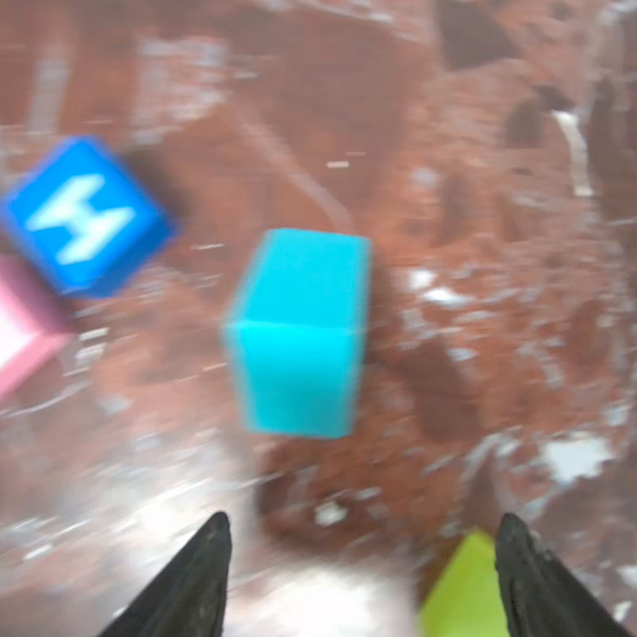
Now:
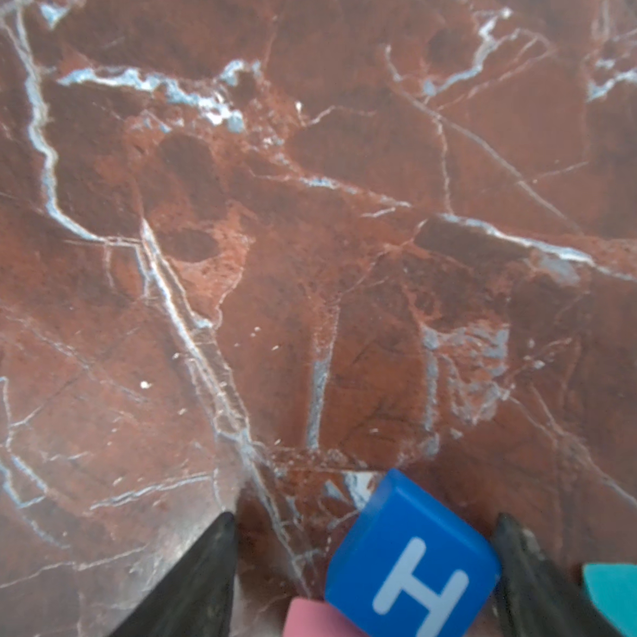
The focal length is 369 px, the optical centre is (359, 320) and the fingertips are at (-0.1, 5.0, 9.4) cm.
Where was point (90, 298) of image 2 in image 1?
out of view
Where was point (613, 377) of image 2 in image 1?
[310, 90]
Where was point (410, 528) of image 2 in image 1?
[81, 169]
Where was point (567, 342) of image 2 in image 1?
[274, 58]
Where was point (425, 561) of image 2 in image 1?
[89, 195]
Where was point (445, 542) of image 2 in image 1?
[114, 185]
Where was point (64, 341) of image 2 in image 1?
out of view
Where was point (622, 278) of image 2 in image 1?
[323, 8]
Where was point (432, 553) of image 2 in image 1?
[98, 190]
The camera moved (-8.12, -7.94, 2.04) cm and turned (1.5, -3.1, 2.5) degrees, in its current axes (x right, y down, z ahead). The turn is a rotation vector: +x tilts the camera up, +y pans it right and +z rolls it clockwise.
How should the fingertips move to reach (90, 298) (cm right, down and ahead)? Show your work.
In image 1: out of view, so can't triangulate
Depth ≈ 10.3 cm
Right of the camera = (x - centre x) * depth / focal length = (90 - 359) * 10.3 / 369 = -7.5 cm
Down from the camera = (y - centre y) * depth / focal length = (298 - 320) * 10.3 / 369 = -0.6 cm
From the fingertips = (right, down, depth) - fingertips = (-7.5, -0.6, 10.3) - (-0.1, 5.0, 9.4) = (-7.4, -5.6, 0.9) cm
Would closing now pinch that exact spot? no
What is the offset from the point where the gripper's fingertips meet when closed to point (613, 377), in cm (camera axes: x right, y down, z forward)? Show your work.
In image 1: (310, 90)
Lens distortion: small
With the camera's turn undone = (310, 90) rotated by (-1.5, 3.1, -2.5) degrees = (321, 106)
Disparity in x = 321 - 613 = -292 px
Pixels from centre = 321 - 359 = -38 px
Depth = (focal length * move right - pixels from centre * move ahead) / disparity = (369 * (-8.12) - (-38) * 2.04) / (-292) = (-2996.28 - (-77.52)) / (-292) = -2918.76 / (-292) = 10.0 cm
Right of the camera = (x - centre x) * depth / focal length = (613 - 359) * 10.0 / 369 = 6.9 cm
Down from the camera = (y - centre y) * depth / focal length = (377 - 320) * 10.0 / 369 = 1.5 cm
From the fingertips = (right, down, depth) - fingertips = (6.9, 1.5, 10.0) - (-0.1, 5.0, 9.4) = (7.0, -3.5, 0.6) cm
Would closing now pinch that exact spot? no
